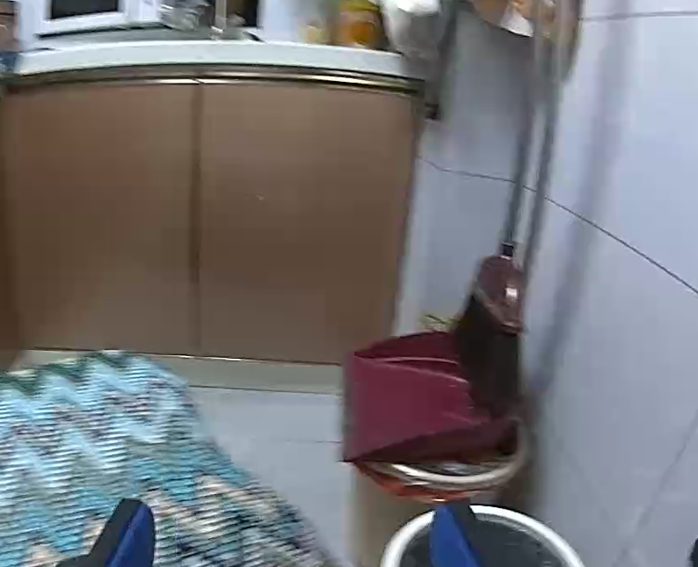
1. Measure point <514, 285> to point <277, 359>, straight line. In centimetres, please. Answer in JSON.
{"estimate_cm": 72.9}
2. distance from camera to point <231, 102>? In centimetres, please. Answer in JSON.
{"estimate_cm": 103.1}
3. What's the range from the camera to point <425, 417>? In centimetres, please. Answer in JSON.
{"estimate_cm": 73.0}
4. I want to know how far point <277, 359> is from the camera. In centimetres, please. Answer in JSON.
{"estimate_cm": 125.8}
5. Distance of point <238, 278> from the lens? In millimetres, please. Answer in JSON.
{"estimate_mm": 1171}
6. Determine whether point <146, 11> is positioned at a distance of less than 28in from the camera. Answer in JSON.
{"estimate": false}
